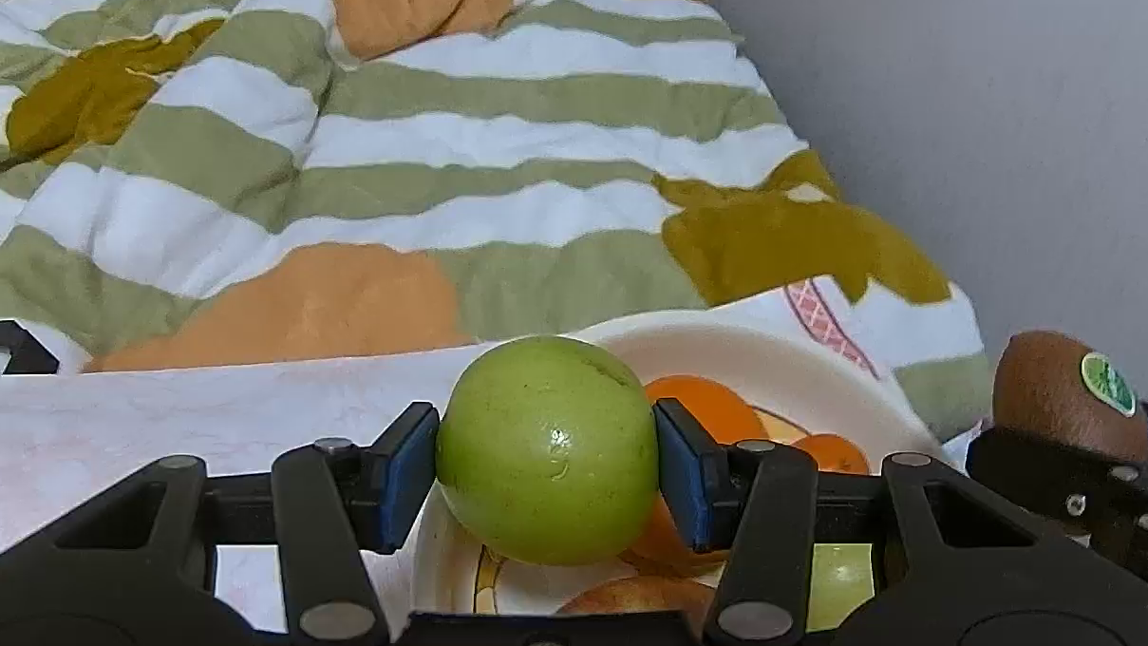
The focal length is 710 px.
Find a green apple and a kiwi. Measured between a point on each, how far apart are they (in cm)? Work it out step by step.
Green apple: at (549, 436), depth ≈ 13.0 cm
Kiwi: at (1045, 393), depth ≈ 14.9 cm
Difference across the image ≈ 12.9 cm
Depth difference = 14.9 - 13.0 = 1.9 cm
Straight-line distance = √(difference across the image² + depth difference²) = √(12.9² + 1.9²) = 13.0 cm
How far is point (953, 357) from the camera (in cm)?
44.9
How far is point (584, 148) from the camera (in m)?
0.62
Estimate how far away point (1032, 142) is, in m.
0.59
